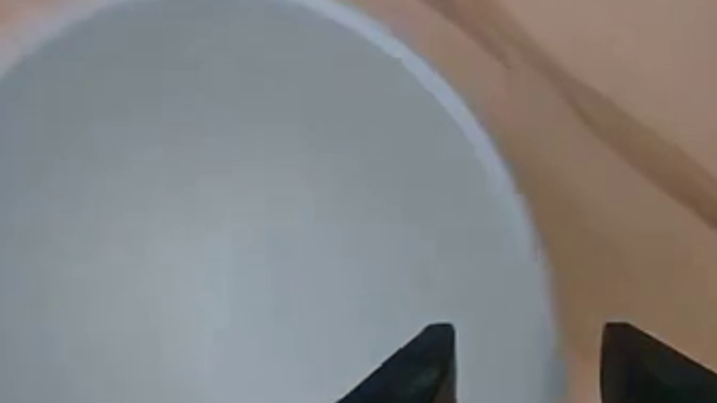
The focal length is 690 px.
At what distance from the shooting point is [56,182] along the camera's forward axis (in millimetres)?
179

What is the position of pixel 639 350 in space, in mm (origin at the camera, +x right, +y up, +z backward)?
(38, -20, -88)

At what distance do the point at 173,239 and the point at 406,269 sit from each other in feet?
0.208

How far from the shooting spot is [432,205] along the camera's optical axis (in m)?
0.181

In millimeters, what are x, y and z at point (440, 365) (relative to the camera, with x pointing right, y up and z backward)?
(11, -21, -88)

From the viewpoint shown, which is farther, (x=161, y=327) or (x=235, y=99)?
(x=161, y=327)

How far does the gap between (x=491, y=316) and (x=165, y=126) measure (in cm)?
9.4

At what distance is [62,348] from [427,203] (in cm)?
9.9

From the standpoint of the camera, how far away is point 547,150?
176mm

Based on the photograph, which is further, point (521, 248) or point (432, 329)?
point (521, 248)

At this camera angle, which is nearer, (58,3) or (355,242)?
(355,242)

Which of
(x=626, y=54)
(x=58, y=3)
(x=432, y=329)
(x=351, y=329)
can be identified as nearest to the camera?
(x=432, y=329)

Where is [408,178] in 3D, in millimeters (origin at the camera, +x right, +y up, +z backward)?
(14, 6, -182)

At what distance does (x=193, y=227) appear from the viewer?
197 millimetres

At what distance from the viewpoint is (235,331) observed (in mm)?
200

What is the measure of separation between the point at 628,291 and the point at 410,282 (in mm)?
57

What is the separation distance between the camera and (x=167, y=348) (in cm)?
19.8

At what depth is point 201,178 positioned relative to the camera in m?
0.191

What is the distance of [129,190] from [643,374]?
0.143 metres

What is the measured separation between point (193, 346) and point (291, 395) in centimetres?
3.0

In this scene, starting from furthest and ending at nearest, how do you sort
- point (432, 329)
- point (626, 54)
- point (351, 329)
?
point (351, 329), point (626, 54), point (432, 329)

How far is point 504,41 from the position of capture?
0.183 m

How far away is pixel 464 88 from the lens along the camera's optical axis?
187mm
